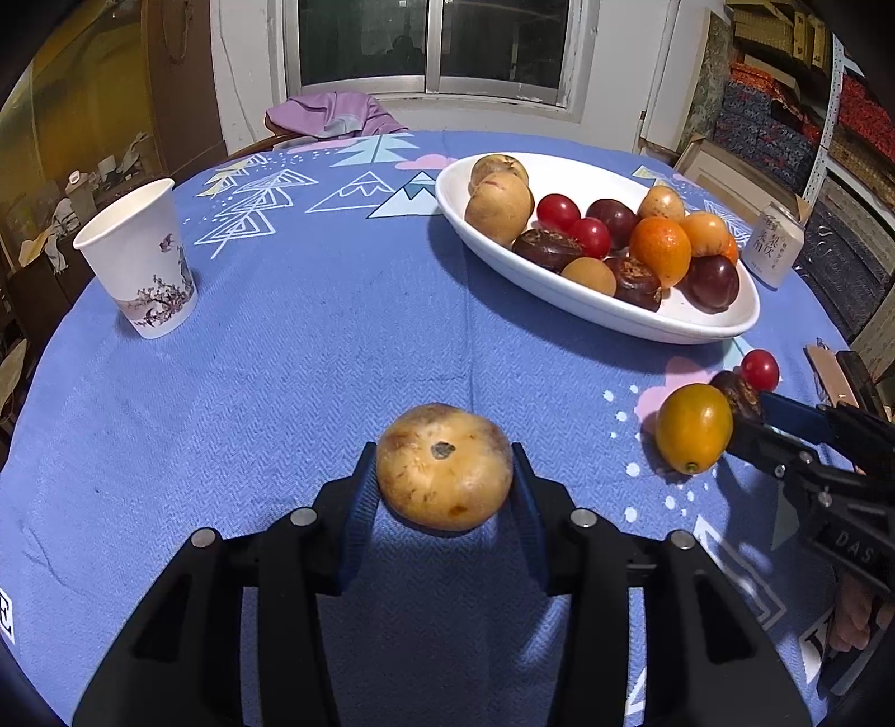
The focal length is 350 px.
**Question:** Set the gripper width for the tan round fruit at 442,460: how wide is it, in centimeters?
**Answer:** 4.3 centimeters

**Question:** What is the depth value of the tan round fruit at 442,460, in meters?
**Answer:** 0.098 meters

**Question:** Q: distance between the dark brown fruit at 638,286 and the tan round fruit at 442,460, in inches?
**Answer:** 5.5 inches

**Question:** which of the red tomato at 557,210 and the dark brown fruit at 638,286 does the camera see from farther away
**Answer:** the red tomato

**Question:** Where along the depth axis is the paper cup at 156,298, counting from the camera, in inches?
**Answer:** 5.7 inches

